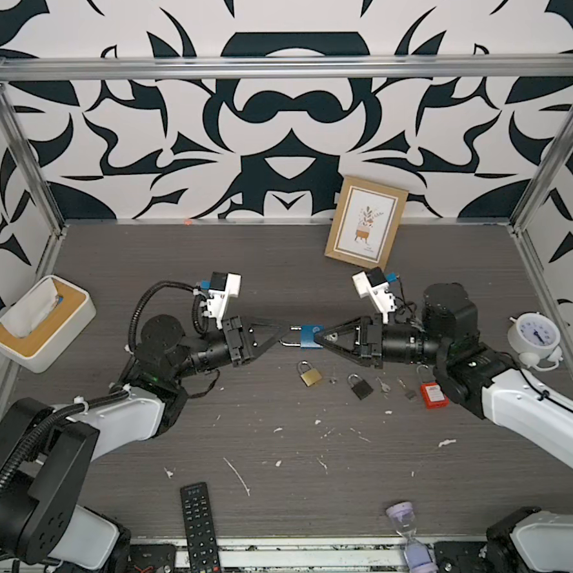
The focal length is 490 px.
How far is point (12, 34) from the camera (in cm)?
91.5
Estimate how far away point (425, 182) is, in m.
1.22
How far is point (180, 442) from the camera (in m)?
0.89
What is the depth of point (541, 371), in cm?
98.7
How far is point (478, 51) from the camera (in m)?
0.96
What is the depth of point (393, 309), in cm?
73.8
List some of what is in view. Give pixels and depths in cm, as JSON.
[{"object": "brass padlock", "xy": [311, 377], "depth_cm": 97.5}, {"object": "blue padlock", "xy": [311, 336], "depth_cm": 74.8}, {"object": "wooden picture frame", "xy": [366, 220], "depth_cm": 111.7}, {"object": "black remote control", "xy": [205, 565], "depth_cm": 74.8}, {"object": "white alarm clock", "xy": [535, 338], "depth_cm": 100.1}, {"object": "aluminium base rail", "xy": [310, 568], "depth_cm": 77.0}]
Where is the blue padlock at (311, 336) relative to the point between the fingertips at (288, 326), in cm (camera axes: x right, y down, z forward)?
3.4, 1.3, -1.4
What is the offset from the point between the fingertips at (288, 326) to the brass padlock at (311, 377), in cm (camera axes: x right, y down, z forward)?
5.6, 12.3, 21.3
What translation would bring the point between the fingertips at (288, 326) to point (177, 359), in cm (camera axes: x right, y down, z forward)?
-15.8, 3.5, -8.6
